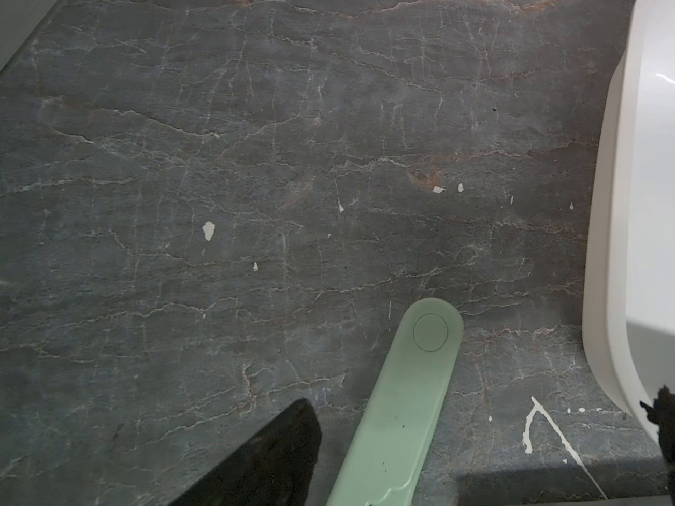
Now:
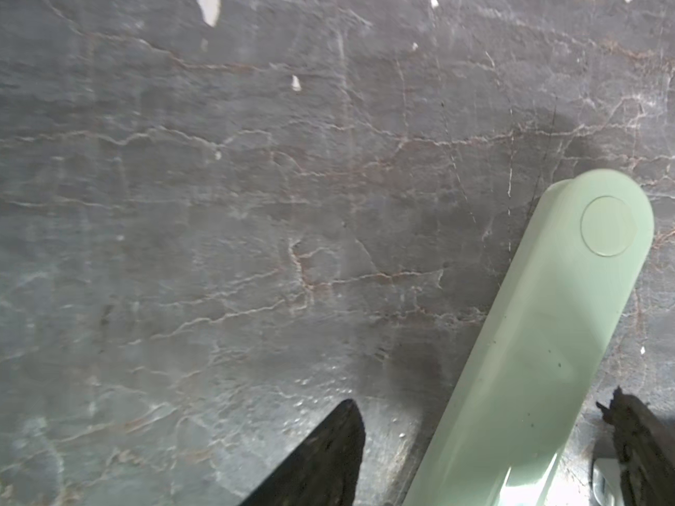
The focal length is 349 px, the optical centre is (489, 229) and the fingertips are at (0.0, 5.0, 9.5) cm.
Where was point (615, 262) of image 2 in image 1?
[436, 354]
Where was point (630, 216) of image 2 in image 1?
[445, 324]
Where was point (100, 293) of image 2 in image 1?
[117, 416]
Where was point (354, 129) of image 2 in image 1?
[289, 289]
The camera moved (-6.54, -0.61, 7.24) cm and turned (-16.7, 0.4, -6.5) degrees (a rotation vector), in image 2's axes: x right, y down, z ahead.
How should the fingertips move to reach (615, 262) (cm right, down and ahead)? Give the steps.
Match in image 1: (436, 354)
Lens distortion: small
Without the rotation = (436, 354) rotated by (16.7, -0.4, 6.5) degrees = (429, 241)
Disparity in x = 429 - 615 = -186 px
Pixels from centre = 429 - 489 = -60 px
Depth = (focal length * move right - pixels from centre * move ahead) / disparity = (349 * (-6.54) - (-60) * 7.24) / (-186) = (-2282.46 - (-434.4)) / (-186) = -1848.06 / (-186) = 9.9 cm
Right of the camera = (x - centre x) * depth / focal length = (615 - 489) * 9.9 / 349 = 3.6 cm
Down from the camera = (y - centre y) * depth / focal length = (262 - 229) * 9.9 / 349 = 0.9 cm
From the fingertips = (right, down, depth) - fingertips = (3.6, 0.9, 9.9) - (0.0, 5.0, 9.5) = (3.6, -4.1, 0.4) cm
Between the fingers? no
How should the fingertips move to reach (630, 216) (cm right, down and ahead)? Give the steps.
Match in image 1: (445, 324)
Lens distortion: small
Without the rotation = (445, 324) rotated by (16.7, -0.4, 6.5) degrees = (440, 215)
Disparity in x = 440 - 630 = -190 px
Pixels from centre = 440 - 489 = -49 px
Depth = (focal length * move right - pixels from centre * move ahead) / disparity = (349 * (-6.54) - (-49) * 7.24) / (-190) = (-2282.46 - (-354.76)) / (-190) = -1927.7 / (-190) = 10.1 cm
Right of the camera = (x - centre x) * depth / focal length = (630 - 489) * 10.1 / 349 = 4.1 cm
Down from the camera = (y - centre y) * depth / focal length = (216 - 229) * 10.1 / 349 = -0.4 cm
From the fingertips = (right, down, depth) - fingertips = (4.1, -0.4, 10.1) - (0.0, 5.0, 9.5) = (4.1, -5.4, 0.6) cm
Between the fingers? no
